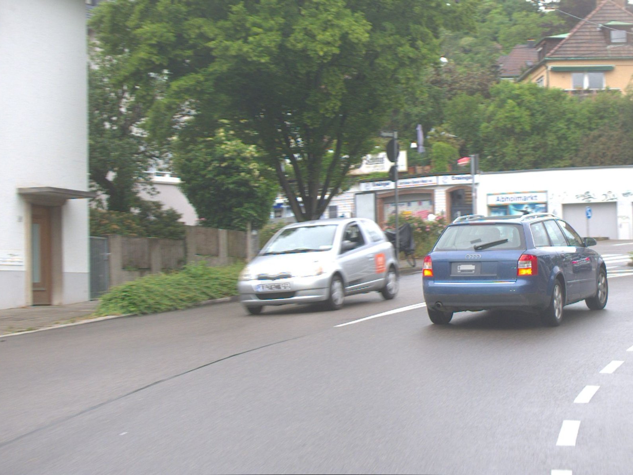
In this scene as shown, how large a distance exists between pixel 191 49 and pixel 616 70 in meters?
52.8

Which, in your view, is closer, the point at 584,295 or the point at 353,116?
the point at 584,295

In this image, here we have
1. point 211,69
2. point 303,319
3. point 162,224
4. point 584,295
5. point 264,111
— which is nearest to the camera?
point 584,295

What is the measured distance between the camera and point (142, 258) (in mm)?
32918

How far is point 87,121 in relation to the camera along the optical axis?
98.3 ft

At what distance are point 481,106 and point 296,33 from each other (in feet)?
120

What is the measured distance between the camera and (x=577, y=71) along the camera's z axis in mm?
77707

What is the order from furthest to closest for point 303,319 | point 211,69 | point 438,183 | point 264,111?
1. point 438,183
2. point 264,111
3. point 211,69
4. point 303,319

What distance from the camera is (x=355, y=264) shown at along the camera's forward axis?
875 inches

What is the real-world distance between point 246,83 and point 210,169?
42.1ft

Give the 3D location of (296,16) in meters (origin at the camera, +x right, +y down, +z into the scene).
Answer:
(-0.44, -4.93, 30.37)

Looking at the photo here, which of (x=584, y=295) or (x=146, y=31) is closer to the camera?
(x=584, y=295)

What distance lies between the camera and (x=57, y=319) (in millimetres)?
23944

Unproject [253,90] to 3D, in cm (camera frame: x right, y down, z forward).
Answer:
(-149, -344, 3203)

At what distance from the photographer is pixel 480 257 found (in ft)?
55.0

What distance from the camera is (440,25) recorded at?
107 ft

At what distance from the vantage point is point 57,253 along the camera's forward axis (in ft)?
95.2

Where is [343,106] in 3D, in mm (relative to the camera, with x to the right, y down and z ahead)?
(601, -2860, 29870)

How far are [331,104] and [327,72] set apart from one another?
0.89 meters

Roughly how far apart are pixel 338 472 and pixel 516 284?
8.93 metres

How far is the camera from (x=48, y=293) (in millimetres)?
28691

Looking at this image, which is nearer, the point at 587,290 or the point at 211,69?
the point at 587,290

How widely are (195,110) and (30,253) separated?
22.7 feet
